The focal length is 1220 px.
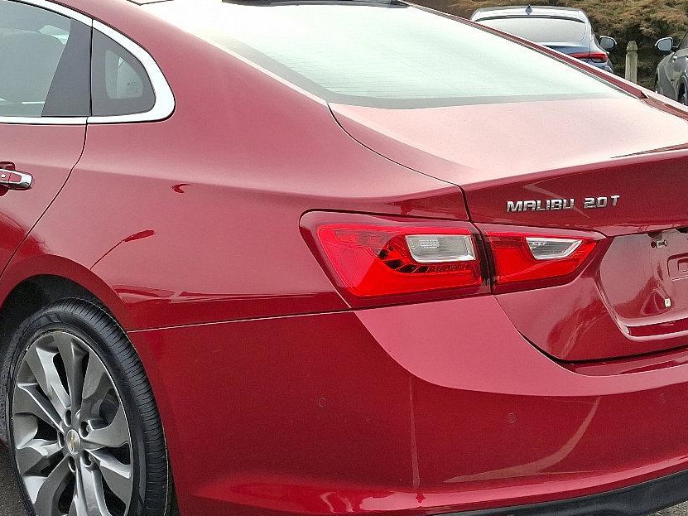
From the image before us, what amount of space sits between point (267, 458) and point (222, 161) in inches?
25.2

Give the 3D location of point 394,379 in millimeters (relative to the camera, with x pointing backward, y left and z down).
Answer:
(-2308, -94, 230)

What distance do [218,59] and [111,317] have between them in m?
0.65

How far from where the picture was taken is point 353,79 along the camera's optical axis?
2.89m

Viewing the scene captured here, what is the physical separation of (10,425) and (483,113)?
1.45 meters

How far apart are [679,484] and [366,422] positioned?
695 millimetres

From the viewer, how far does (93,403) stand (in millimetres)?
2873

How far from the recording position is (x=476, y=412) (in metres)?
2.32

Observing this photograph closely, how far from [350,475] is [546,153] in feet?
2.52

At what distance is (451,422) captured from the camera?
2320mm

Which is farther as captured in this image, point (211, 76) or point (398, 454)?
point (211, 76)

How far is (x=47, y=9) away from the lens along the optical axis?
129 inches

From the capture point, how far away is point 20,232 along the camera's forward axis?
2960 mm

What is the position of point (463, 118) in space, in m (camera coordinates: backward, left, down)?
(-2.72, -0.26, -0.31)

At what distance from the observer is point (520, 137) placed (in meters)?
2.64

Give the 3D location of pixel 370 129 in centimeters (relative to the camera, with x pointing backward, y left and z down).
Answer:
(-255, -5, -27)

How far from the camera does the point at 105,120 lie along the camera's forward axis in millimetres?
2925

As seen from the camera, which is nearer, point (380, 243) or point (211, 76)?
point (380, 243)

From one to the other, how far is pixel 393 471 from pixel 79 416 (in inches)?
36.4

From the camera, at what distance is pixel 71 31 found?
10.4 ft
